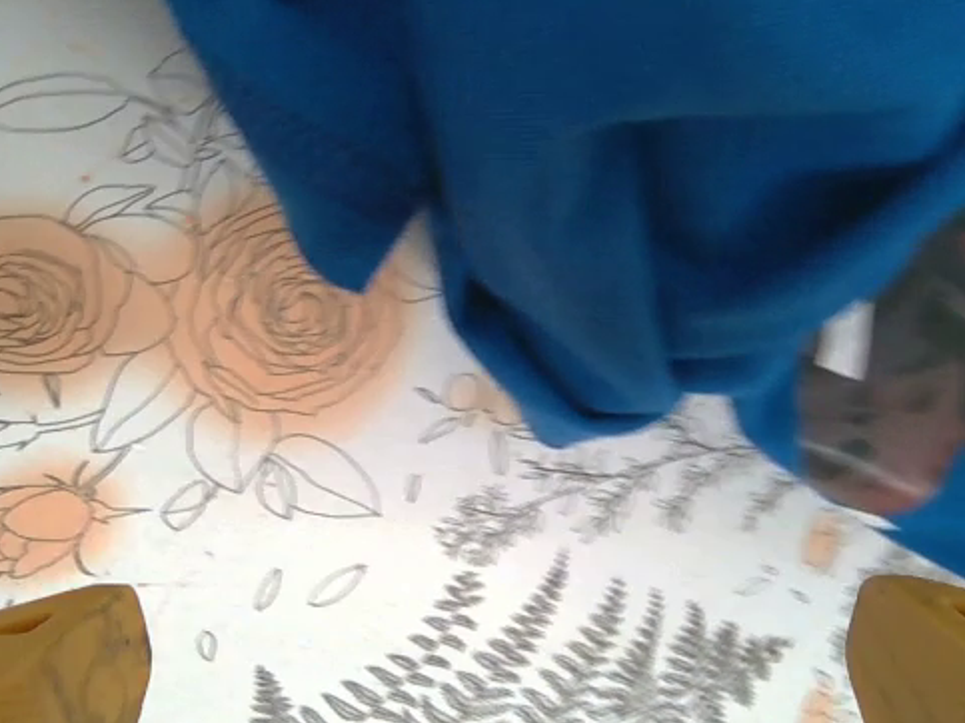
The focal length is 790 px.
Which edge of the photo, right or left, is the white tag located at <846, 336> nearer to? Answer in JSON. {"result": "right"}
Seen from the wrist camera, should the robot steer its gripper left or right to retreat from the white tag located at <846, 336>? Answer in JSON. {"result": "left"}
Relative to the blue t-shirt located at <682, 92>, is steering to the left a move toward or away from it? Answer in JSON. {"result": "away from"}
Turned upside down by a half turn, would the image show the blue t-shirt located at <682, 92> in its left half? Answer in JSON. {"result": "yes"}
